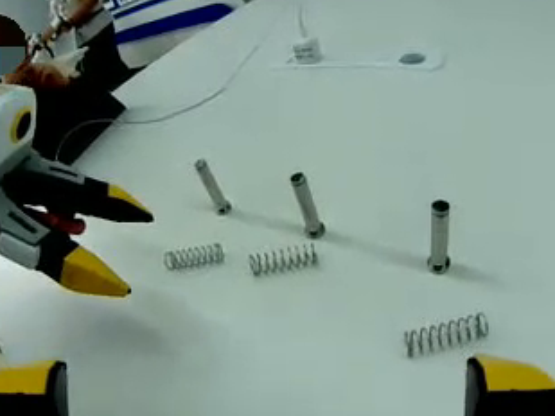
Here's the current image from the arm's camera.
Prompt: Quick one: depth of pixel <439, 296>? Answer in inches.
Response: 9.1 inches

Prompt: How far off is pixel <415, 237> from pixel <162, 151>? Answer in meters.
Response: 0.367 meters

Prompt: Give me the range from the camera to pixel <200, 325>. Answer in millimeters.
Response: 272 millimeters

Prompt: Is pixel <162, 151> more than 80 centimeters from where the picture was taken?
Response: No

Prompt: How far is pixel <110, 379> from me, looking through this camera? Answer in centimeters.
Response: 25.3 centimeters

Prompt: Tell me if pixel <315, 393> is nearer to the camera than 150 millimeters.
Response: No

